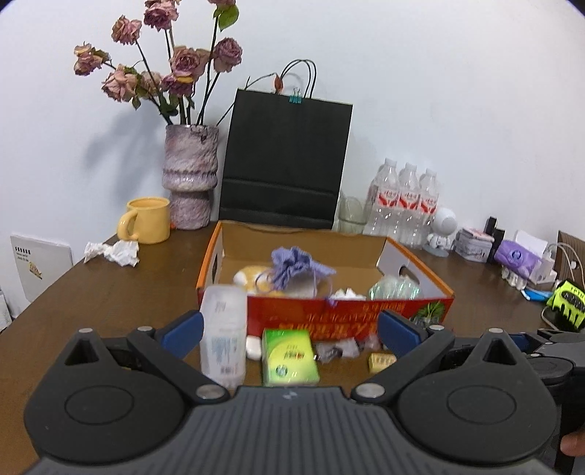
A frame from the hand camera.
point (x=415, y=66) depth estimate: 0.566 meters
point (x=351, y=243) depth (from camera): 0.516 meters
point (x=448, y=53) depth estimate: 0.544 meters
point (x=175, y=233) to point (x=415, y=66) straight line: 0.752 meters
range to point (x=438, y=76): 0.574 meters
